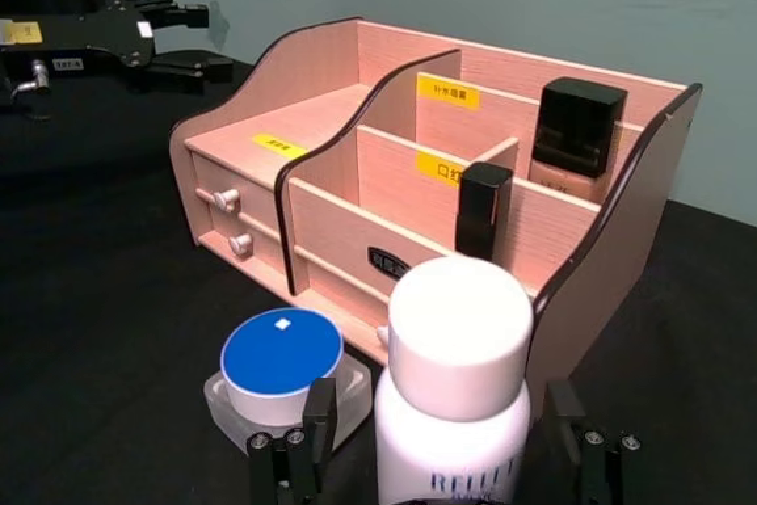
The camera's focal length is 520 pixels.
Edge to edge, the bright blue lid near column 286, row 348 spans 5.2 centimeters.
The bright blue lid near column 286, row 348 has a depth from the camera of 22.9 centimeters.
